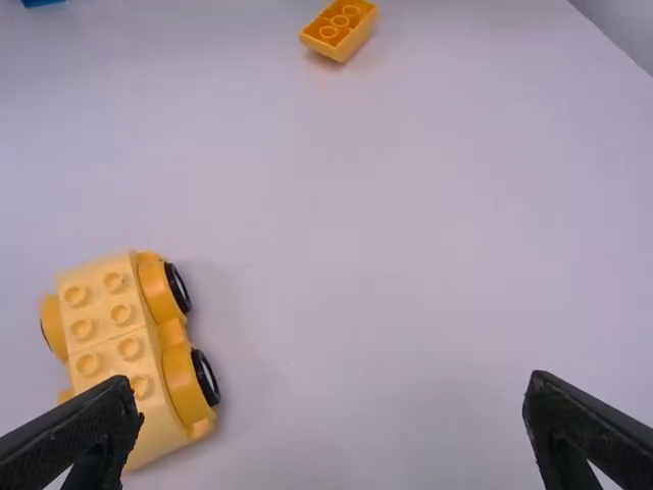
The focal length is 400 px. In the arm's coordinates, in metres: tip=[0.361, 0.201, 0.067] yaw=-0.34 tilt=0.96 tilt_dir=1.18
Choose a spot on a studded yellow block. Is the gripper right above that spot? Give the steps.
Studded yellow block: pixel (100, 327)
Going straight down, the gripper lands at: (318, 433)
Offset right in the picture ≈ -0.093 m
Offset up in the picture ≈ 0.038 m
Picture right, in the arm's axes = (cos(yaw), sin(yaw)) = (cos(-0.34), sin(-0.34)) = (0.943, -0.333)
Picture up, in the arm's axes = (-sin(yaw), cos(yaw)) = (0.333, 0.943)
Move = offset right × picture right + offset up × picture up = -0.093 × (0.943, -0.333) + 0.038 × (0.333, 0.943) = (-0.075, 0.067) m
Goal = tip + move = (0.361, 0.201) + (-0.075, 0.067) = (0.286, 0.268) m
Distance to move = √((-0.075)² + 0.067²) = 0.101 m
Lined up (within 0.02 m)? 0.101 ≥ 0.02, so no
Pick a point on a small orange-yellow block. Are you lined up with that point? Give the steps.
Small orange-yellow block: pixel (341, 30)
Going straight down, the gripper lands at: (318, 433)
Offset right in the picture ≈ 0.015 m
Offset up in the picture ≈ 0.273 m
Picture right, in the arm's axes = (cos(yaw), sin(yaw)) = (cos(-0.34), sin(-0.34)) = (0.943, -0.333)
Picture up, in the arm's axes = (-sin(yaw), cos(yaw)) = (0.333, 0.943)
Move = offset right × picture right + offset up × picture up = 0.015 × (0.943, -0.333) + 0.273 × (0.333, 0.943) = (0.105, 0.252) m
Goal = tip + move = (0.361, 0.201) + (0.105, 0.252) = (0.466, 0.453) m
Distance to move = √(0.105² + 0.252²) = 0.273 m
Lined up (within 0.02 m)? 0.273 ≥ 0.02, so no
